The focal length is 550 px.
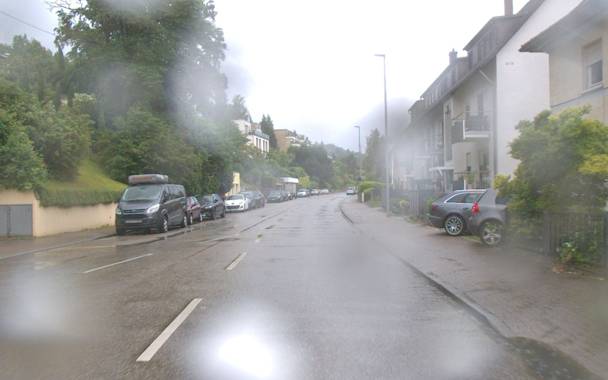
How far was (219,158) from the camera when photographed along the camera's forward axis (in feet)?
160

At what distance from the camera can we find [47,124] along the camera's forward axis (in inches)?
953

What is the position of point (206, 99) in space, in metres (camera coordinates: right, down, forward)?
(-12.74, -11.31, 72.00)

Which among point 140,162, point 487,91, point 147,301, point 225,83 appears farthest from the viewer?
point 225,83

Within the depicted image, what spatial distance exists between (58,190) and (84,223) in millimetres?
1690

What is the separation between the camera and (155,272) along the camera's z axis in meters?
11.3

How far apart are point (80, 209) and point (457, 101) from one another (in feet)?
70.6

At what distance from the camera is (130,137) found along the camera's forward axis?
33.1 m

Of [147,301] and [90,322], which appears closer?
[90,322]

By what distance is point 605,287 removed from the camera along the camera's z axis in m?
8.29

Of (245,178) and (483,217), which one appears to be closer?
(483,217)

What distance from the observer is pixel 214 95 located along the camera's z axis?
72606mm

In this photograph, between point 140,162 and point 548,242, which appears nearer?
point 548,242

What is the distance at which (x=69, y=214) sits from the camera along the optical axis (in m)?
22.6

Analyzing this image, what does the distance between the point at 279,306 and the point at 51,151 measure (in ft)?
65.5

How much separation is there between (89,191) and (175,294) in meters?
19.6

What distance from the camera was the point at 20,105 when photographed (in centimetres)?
2352

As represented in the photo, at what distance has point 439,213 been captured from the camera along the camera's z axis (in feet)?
56.6

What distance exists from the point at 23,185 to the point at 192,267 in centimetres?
1054

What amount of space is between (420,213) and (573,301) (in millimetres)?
19592

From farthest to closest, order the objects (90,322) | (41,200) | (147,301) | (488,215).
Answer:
1. (41,200)
2. (488,215)
3. (147,301)
4. (90,322)

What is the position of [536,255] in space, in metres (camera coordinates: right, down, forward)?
(4.92, 1.31, 11.49)

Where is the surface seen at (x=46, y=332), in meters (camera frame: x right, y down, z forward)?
(-2.91, 1.54, 6.28)
